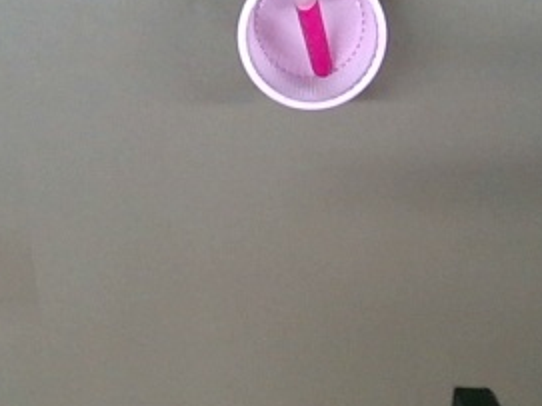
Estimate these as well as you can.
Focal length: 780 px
Where along the depth axis is the spot at (x=31, y=51), counting from the camera? Tell me briefly. -> Roughly 0.564 m.
Which object has the greater depth, the spot at (x=255, y=57) or the spot at (x=417, y=399)? Answer in a sentence. -> The more distant is the spot at (x=417, y=399).
Report the depth value at the spot at (x=61, y=247). Answer in a sentence. -> I'd estimate 0.611 m.
Estimate the real-world distance between the spot at (x=255, y=57) and the spot at (x=27, y=201). Answer in a sentence. -> I'd say 0.231 m.
